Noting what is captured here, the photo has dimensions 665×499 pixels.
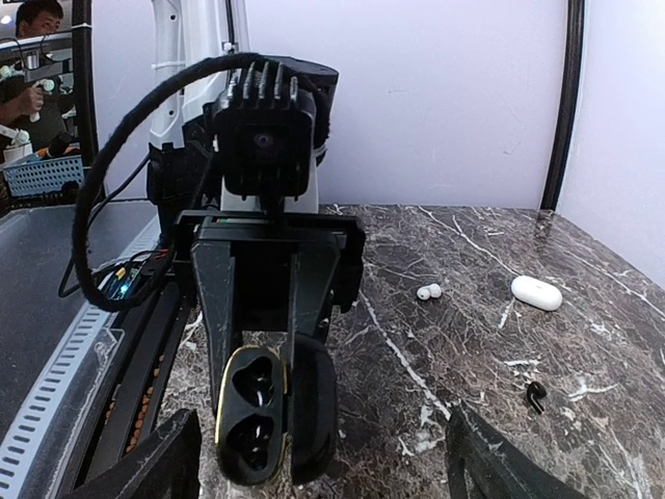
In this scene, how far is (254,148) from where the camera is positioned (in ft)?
0.406

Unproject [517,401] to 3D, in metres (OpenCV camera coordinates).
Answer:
(0.163, 0.126, 0.248)

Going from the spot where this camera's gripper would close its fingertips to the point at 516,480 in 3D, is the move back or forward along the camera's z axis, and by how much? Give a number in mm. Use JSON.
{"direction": "back", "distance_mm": 39}

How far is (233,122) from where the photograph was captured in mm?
113

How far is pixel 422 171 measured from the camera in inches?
27.33

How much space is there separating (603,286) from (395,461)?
0.424 meters

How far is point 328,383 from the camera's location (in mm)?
110

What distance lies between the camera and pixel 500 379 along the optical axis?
273 mm

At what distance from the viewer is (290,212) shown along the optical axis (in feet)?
0.665

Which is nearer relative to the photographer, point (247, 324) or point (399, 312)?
point (247, 324)

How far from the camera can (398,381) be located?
10.90 inches

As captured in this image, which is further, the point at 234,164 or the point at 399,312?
the point at 399,312

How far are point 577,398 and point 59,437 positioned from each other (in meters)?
0.426

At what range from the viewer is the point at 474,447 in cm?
7.5

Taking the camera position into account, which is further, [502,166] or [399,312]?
[502,166]

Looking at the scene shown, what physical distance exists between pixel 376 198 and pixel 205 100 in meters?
0.488

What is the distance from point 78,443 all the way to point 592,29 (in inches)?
40.87

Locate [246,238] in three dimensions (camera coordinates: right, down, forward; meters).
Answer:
(-0.035, -0.006, 0.163)

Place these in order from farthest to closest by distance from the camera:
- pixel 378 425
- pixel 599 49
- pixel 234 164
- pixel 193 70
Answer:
pixel 599 49 → pixel 378 425 → pixel 234 164 → pixel 193 70

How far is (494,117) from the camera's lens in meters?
0.656

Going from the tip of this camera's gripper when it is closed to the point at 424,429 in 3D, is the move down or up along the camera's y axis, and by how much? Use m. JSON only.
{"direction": "down", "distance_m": 0.079}

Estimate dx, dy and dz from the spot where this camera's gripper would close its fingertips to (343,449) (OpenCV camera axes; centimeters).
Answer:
(1.4, 8.4, 12.4)

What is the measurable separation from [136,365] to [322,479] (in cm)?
18.8

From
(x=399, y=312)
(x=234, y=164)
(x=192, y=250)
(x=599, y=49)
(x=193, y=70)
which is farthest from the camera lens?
(x=599, y=49)

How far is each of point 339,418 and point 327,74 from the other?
0.238 m

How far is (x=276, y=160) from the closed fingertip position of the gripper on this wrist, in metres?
0.095

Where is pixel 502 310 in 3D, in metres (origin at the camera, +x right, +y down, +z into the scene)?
(0.204, 0.068, 0.366)
